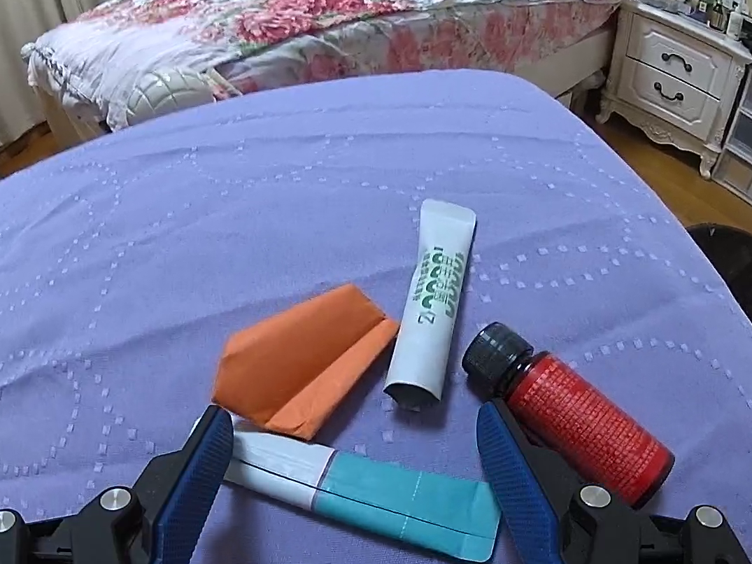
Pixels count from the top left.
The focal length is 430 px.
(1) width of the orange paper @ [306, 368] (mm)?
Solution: 35 millimetres.
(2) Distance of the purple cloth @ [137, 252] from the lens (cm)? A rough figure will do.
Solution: 19 centimetres.
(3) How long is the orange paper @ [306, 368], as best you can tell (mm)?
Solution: 55 millimetres.
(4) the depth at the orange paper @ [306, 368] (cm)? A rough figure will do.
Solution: 13 centimetres.
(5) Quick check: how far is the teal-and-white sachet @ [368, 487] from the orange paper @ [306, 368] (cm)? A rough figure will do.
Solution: 4 centimetres.
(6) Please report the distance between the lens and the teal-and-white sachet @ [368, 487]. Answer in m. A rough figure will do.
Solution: 0.11 metres.
